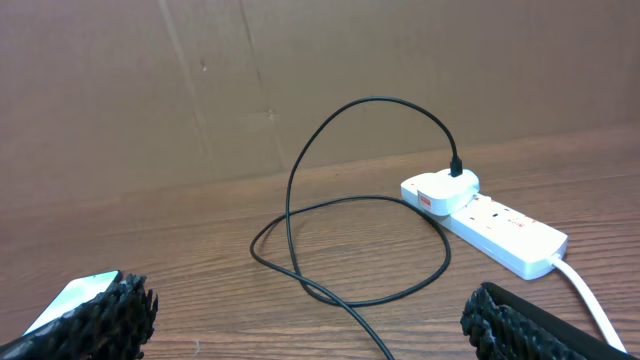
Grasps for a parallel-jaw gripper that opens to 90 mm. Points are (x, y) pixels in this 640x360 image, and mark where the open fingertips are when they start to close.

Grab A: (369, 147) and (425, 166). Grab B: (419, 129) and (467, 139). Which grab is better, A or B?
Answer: B

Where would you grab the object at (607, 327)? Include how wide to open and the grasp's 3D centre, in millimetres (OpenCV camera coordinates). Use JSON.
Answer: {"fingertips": [[415, 129], [478, 144]], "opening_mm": 88, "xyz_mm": [140, -47, 358]}

